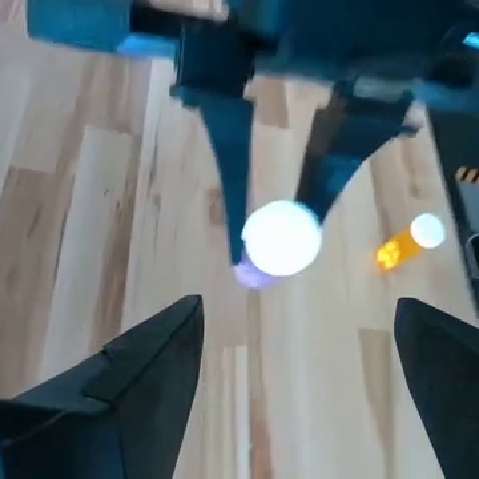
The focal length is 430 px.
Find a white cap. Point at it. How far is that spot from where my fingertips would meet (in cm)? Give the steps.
Where the fingertips would meet: at (308, 318), depth: about 11.0 cm
White cap: at (282, 232), depth: about 16.4 cm
Ahead = object depth - fingertip depth = 16.4 - 11.0 = 5.4 cm
Right of the fingertips: about -0.5 cm
Down from the fingertips: about -2.3 cm
Straight-line distance = sqrt(ahead^2 + right^2 + down^2) = sqrt(5.4^2 + (-0.5)^2 + (-2.3)^2) = 5.9 cm
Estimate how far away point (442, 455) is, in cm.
8.5
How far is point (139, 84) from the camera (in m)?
0.38
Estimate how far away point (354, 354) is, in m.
0.35
